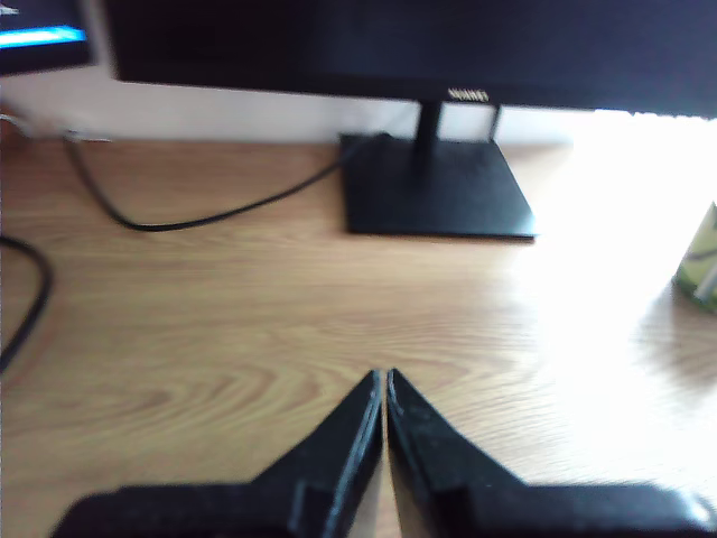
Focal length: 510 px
> how far is the spot at (223, 45) from the wide light-brown wooden table at (224, 337) in real life
approx. 21.1 centimeters
> Find out if the large dark monitor at (403, 44) is farther than 70 centimeters from the camera
True or false?
false
> the camera and the spot at (223, 45) less than 20 centimeters apart? True or false?
false
